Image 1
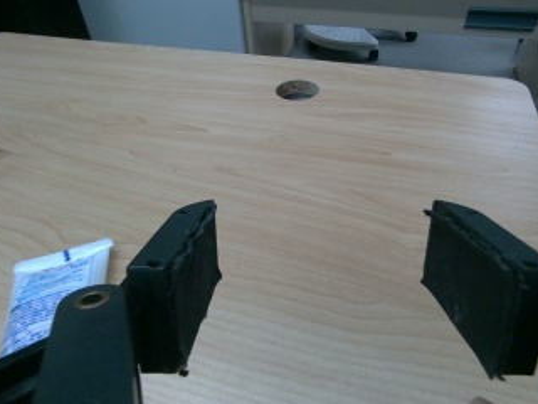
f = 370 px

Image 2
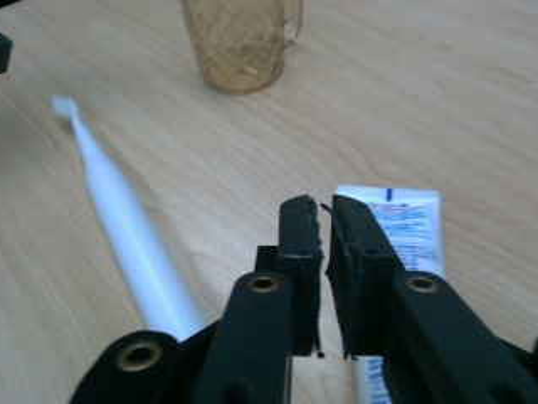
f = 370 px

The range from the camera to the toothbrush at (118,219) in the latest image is 21 centimetres.
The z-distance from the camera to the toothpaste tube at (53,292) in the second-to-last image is 21 centimetres.
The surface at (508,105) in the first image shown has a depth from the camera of 36 centimetres.
